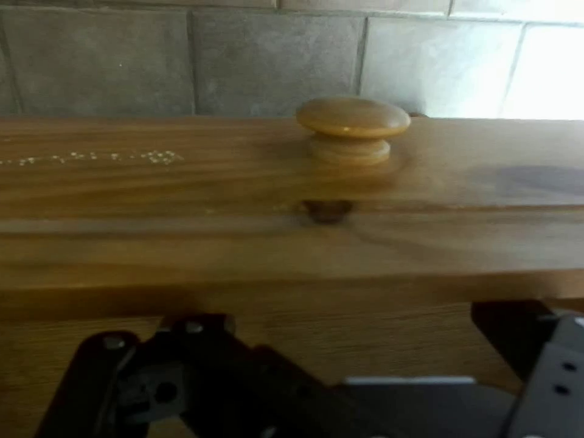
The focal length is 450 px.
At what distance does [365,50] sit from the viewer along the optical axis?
82.4cm

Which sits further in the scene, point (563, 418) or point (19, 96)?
point (19, 96)

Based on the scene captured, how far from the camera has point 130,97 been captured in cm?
79.5

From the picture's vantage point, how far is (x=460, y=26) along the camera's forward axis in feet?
2.733

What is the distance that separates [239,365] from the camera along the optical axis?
0.093 m

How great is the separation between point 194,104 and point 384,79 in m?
0.361

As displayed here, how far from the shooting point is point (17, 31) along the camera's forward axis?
28.39 inches

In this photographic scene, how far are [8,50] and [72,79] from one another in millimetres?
103

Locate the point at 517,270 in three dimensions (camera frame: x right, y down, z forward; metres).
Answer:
(0.065, 0.015, 0.130)

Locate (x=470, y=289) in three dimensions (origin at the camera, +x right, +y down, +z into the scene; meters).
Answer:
(0.051, 0.020, 0.131)

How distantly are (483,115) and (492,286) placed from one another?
89.2cm

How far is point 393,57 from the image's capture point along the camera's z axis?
2.753 ft

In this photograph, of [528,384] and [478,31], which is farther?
[478,31]

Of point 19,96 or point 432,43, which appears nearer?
point 19,96

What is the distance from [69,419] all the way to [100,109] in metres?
0.812

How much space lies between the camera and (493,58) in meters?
0.873

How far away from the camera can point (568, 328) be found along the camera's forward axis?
117 millimetres

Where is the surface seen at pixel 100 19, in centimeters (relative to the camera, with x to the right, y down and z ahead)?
(-31.8, -33.1, 73.1)

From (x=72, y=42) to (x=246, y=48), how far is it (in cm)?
29.2

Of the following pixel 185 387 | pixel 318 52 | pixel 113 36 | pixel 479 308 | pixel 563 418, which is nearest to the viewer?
pixel 563 418

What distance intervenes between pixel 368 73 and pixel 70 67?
1.749ft

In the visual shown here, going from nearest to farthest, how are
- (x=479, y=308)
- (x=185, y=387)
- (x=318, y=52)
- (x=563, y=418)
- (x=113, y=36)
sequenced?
1. (x=563, y=418)
2. (x=185, y=387)
3. (x=479, y=308)
4. (x=113, y=36)
5. (x=318, y=52)

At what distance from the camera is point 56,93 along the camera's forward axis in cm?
77.4
